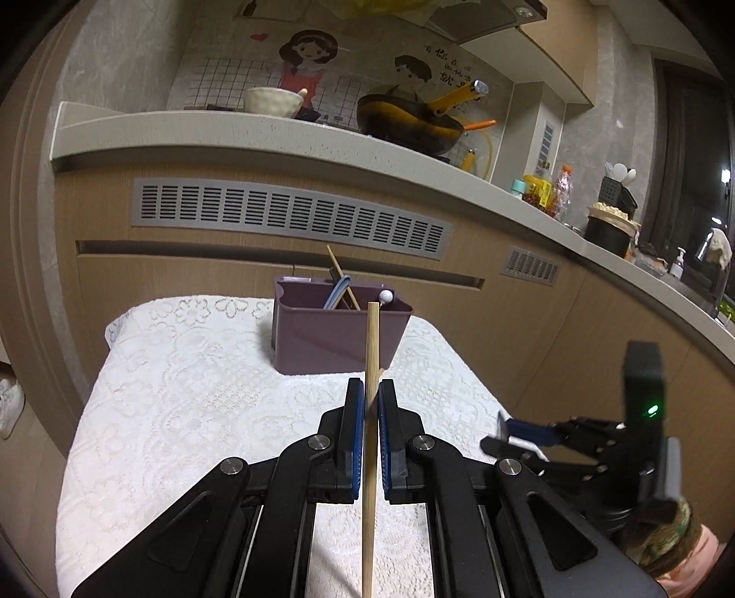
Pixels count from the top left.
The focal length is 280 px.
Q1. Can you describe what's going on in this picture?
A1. A gripper holds a thin wooden stick upright over a table with a lace cloth and a container of utensils, in a kitchen with a wok and a bowl on the counter, while another gripper is visible on the right.

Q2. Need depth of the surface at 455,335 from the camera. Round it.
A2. approx. 0.70 m

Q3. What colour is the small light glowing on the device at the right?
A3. The small light is green.

